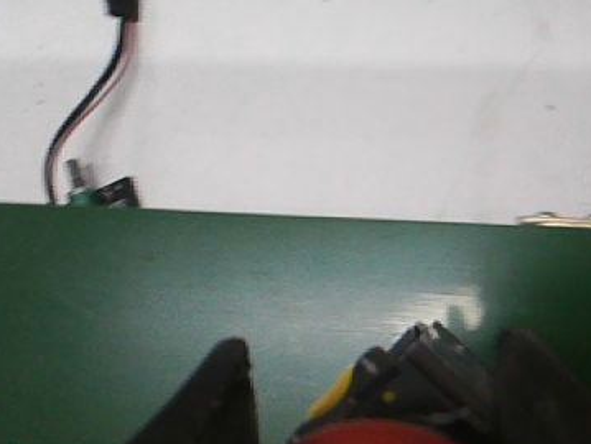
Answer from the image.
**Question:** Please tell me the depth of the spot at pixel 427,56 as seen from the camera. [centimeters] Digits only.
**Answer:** 32.9

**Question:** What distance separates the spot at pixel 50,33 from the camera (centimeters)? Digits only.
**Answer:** 38.1

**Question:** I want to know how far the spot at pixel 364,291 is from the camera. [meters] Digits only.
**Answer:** 0.255

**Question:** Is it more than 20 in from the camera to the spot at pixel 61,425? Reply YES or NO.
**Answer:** NO

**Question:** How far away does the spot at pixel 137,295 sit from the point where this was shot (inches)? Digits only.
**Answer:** 10.9

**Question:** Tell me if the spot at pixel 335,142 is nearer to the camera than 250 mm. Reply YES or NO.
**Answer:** NO

